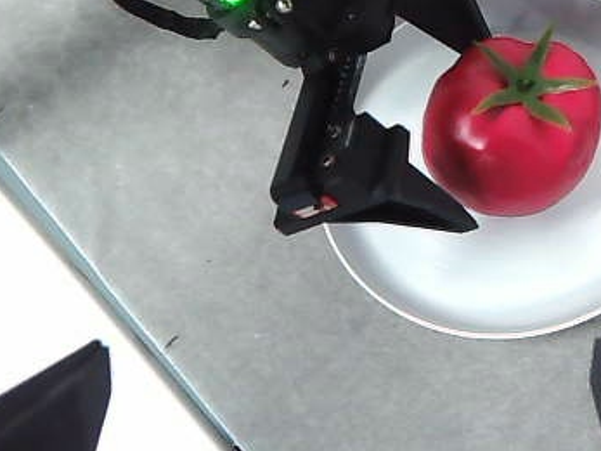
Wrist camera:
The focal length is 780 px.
Operator: which of the tomato @ column 511, row 130 and the plate @ column 562, row 273 does the camera see from farther away
Robot: plate
Operator: Which of these two is further from the camera: point column 161, row 136, point column 598, row 42?
Robot: point column 161, row 136
Operator: Where along the depth axis is point column 63, row 288, counting from the camera, in mm? No need to be exact. Digits only.
Robot: 460
